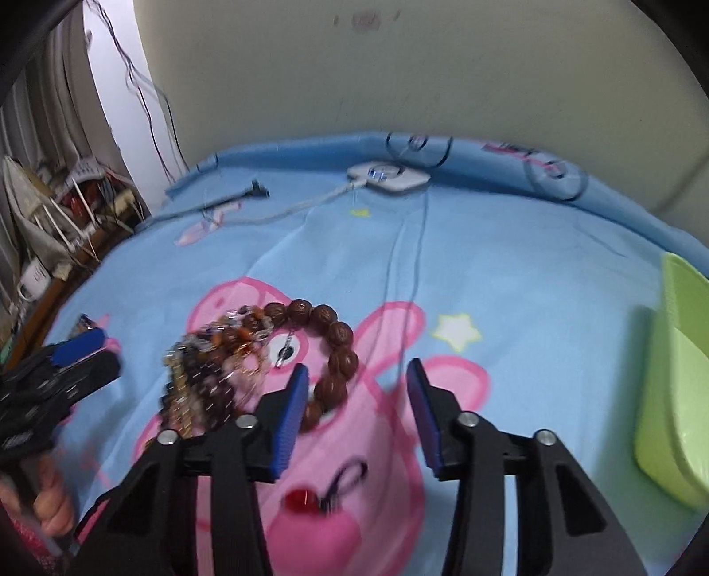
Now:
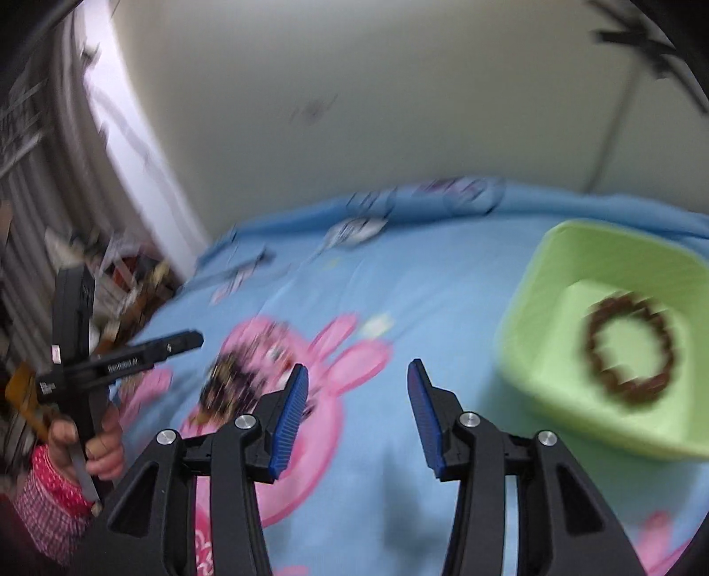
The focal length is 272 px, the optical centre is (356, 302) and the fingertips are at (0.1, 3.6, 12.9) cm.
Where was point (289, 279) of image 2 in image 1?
[295, 226]
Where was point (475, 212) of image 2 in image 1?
[555, 195]
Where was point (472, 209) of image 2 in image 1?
[553, 189]
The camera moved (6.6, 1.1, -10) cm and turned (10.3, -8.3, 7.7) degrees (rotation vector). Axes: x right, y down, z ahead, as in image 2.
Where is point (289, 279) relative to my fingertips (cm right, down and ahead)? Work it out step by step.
Same point in image 1: (295, 226)
Lens distortion: small
With the camera's turn undone = (295, 226) rotated by (-10.3, 8.3, -7.7) degrees = (331, 284)
Parallax in x = 331 − 289 = 42 px
Pixels from centre = 331 − 356 = -25 px
Depth = (focal length × move right − pixels from centre × move ahead) / parallax = (272 × 6.6 − (-25) × (-10)) / 42 = (1795.2 − 250) / 42 = 1545.2 / 42 = 36.8 cm
Right of the camera ≈ -9.3 cm
Down from the camera ≈ -3.3 cm
Offset = (right, down, depth) − fingertips = (-9.3, -3.3, 36.8) − (0.1, 3.6, 12.9) = (-9.4, -6.9, 23.9) cm
Is that point where the fingertips would close? no
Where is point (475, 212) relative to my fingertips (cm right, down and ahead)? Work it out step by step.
Same point in image 1: (555, 195)
Lens distortion: too large to triangulate
Depth ≈ 29.7 cm
Right of the camera ≈ 14.5 cm
Down from the camera ≈ -11.1 cm
Offset = (right, down, depth) − fingertips = (14.5, -11.1, 29.7) − (0.1, 3.6, 12.9) = (14.4, -14.7, 16.8) cm
Is that point where the fingertips would close? no
